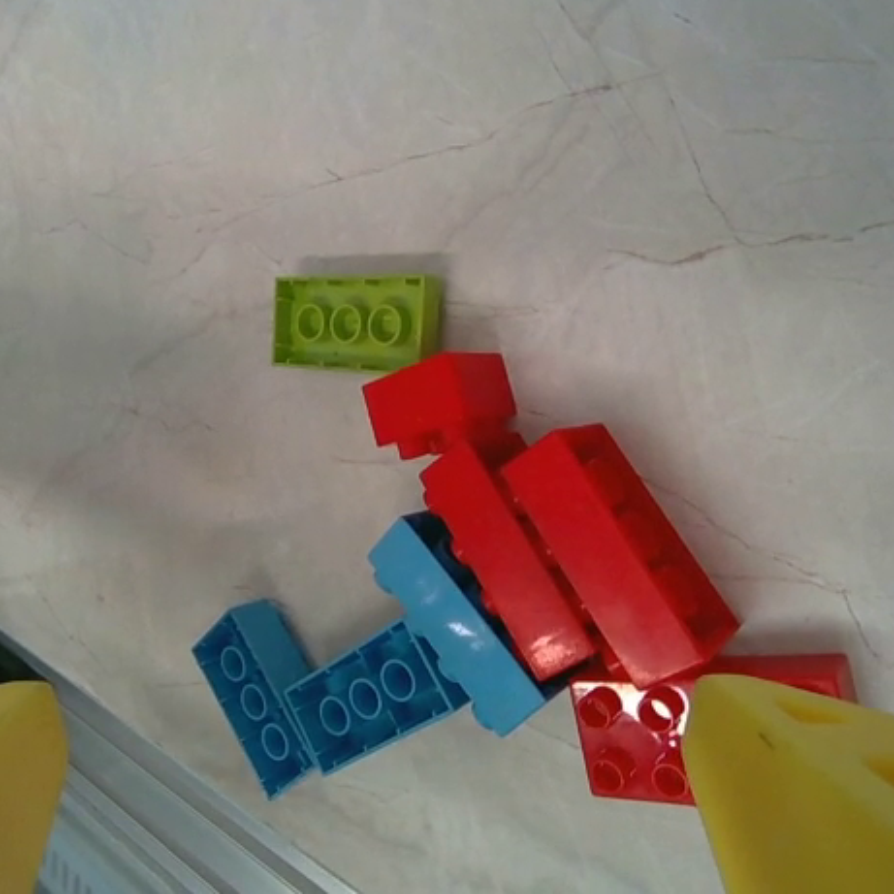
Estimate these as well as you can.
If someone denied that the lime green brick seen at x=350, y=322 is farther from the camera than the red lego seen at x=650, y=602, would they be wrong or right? wrong
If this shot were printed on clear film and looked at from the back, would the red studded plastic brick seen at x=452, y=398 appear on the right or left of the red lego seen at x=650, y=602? right
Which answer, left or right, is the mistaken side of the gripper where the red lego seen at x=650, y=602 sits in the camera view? left
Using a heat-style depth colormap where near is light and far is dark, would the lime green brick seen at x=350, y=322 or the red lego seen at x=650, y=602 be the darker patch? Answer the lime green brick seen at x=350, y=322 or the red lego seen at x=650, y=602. the lime green brick
